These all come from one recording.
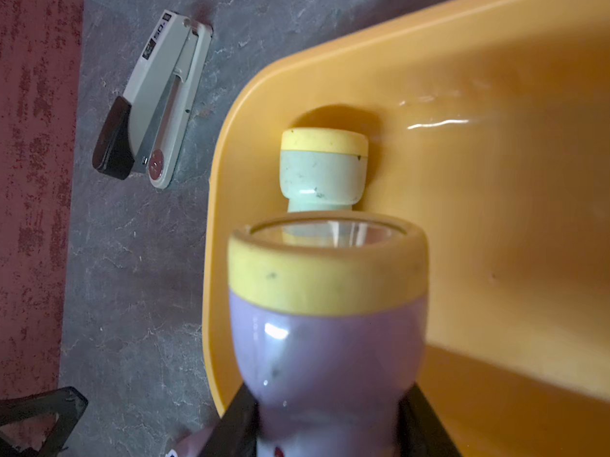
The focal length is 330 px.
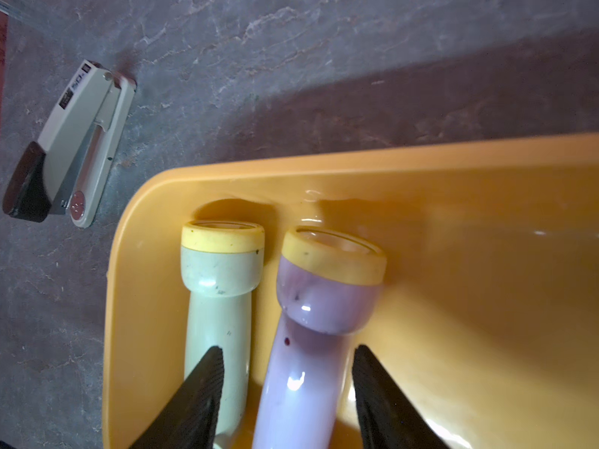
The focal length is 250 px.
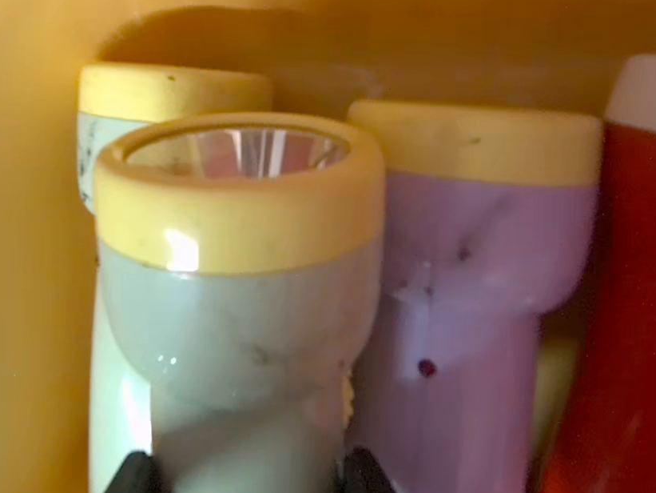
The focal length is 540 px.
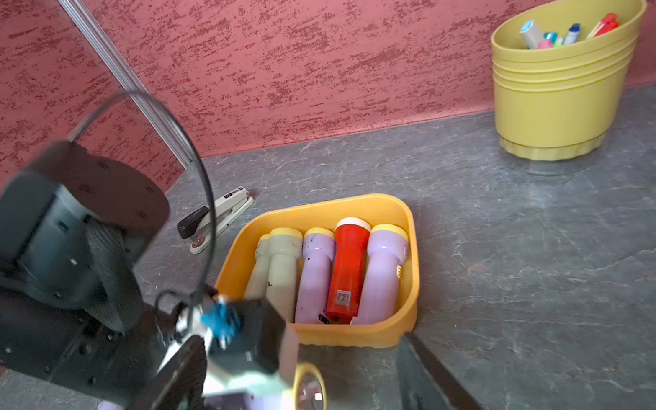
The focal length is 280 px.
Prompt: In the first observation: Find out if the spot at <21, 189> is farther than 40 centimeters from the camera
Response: yes

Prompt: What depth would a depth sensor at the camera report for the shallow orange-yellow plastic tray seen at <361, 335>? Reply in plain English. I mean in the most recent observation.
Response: The camera sees the shallow orange-yellow plastic tray seen at <361, 335> at a depth of 26 centimeters.

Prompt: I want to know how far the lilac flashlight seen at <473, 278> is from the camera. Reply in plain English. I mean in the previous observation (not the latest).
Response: From where the picture was taken, the lilac flashlight seen at <473, 278> is about 10 centimeters away.

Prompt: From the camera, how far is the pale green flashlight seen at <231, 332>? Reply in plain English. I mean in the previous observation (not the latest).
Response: As far as I can tell, the pale green flashlight seen at <231, 332> is 8 centimeters from the camera.

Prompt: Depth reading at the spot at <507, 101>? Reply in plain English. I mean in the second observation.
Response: The depth of the spot at <507, 101> is 11 centimeters.

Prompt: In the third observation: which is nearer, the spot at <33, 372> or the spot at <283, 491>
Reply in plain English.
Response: Between the spot at <33, 372> and the spot at <283, 491>, the one closer to the camera is the spot at <283, 491>.

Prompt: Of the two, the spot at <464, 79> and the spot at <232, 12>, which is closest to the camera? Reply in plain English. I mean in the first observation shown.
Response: In the depth comparison of the spot at <464, 79> and the spot at <232, 12>, the closer one is the spot at <464, 79>.

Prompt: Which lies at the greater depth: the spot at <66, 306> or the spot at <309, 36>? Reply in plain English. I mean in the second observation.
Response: Given the spot at <66, 306> and the spot at <309, 36>, the farther one from the lens is the spot at <66, 306>.

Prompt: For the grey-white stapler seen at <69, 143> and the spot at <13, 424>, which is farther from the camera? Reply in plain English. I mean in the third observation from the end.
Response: In terms of distance to the camera, between the grey-white stapler seen at <69, 143> and the spot at <13, 424> the larger belongs to the spot at <13, 424>.

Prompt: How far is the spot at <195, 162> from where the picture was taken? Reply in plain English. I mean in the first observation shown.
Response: The estimated depth of the spot at <195, 162> from the camera is 30 centimeters.

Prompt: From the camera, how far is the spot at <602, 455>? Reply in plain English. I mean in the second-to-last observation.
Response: The spot at <602, 455> sits 11 centimeters from the camera.

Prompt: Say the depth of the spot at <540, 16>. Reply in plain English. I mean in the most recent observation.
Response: Relative to the camera, the spot at <540, 16> sits at a depth of 35 centimeters.

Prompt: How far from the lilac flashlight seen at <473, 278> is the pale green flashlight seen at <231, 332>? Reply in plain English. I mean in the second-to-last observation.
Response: A string stretched from the pale green flashlight seen at <231, 332> to the lilac flashlight seen at <473, 278> would measure 5 centimeters.

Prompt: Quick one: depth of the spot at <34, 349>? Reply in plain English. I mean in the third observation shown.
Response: Seen from the camera, the spot at <34, 349> lies at a depth of 13 centimeters.

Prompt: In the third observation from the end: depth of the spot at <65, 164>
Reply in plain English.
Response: From the lens, the spot at <65, 164> is about 21 centimeters away.

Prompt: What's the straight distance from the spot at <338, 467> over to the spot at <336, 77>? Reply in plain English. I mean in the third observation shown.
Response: A straight line from the spot at <338, 467> to the spot at <336, 77> would be 8 centimeters long.

